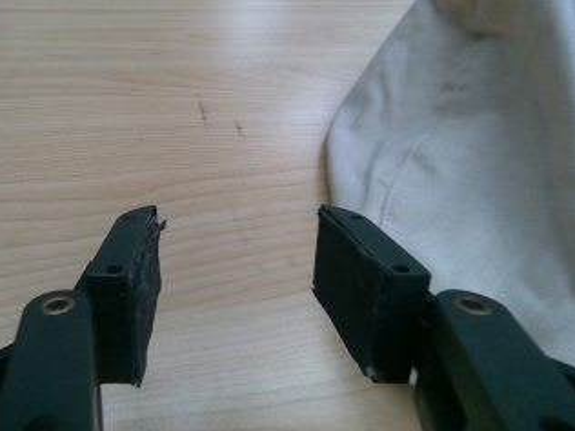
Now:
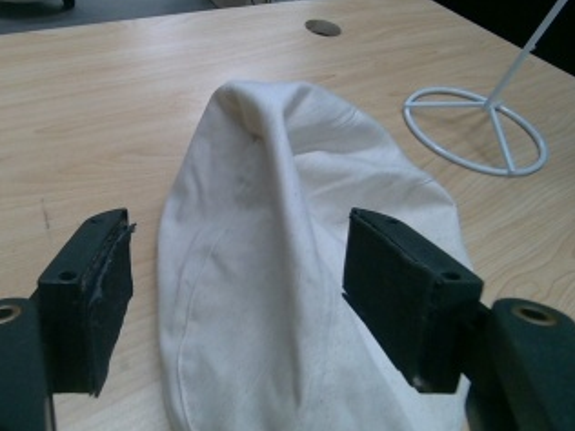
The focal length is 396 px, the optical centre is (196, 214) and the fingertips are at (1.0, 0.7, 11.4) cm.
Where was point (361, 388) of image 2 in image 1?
out of view
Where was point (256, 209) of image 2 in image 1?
[471, 116]
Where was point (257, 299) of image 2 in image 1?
[483, 202]
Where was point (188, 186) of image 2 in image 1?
[371, 94]
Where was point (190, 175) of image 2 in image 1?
[375, 82]
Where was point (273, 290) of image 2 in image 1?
[512, 190]
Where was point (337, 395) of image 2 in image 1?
out of view
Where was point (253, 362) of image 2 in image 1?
[488, 263]
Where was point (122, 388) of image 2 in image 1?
[288, 283]
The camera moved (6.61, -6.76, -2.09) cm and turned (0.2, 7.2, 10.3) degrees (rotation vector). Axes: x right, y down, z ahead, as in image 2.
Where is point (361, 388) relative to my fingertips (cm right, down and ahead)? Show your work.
Match in image 1: out of view, so can't triangulate
Depth ≈ 16.1 cm
Right of the camera = (x - centre x) × depth / focal length = (361 - 196) × 16.1 / 396 = 6.7 cm
Down from the camera = (y - centre y) × depth / focal length = (388 - 214) × 16.1 / 396 = 7.1 cm
From the fingertips = (right, down, depth) - fingertips = (6.7, 7.1, 16.1) - (1.0, 0.7, 11.4) = (5.7, 6.4, 4.7) cm
Would closing now pinch that exact spot? no
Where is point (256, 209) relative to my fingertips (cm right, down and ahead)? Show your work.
Match in image 1: (471, 116)
Lens distortion: small
With the camera's turn undone = (471, 116) rotated by (-0.2, -7.2, -10.3) degrees = (383, 84)
Disparity in x = 383 - 256 = 127 px
Pixels from centre = 383 - 196 = 187 px
Depth = (focal length × move right - pixels from centre × move ahead) / disparity = (396 × 6.61 - 187 × (-2.09)) / 127 = (2617.56 - (-390.83)) / 127 = 3008.39 / 127 = 23.7 cm
Right of the camera = (x - centre x) × depth / focal length = (256 - 196) × 23.7 / 396 = 3.6 cm
Down from the camera = (y - centre y) × depth / focal length = (209 - 214) × 23.7 / 396 = -0.3 cm
From the fingertips = (right, down, depth) - fingertips = (3.6, -0.3, 23.7) - (1.0, 0.7, 11.4) = (2.6, -1.0, 12.3) cm
Would closing now pinch that exact spot? no
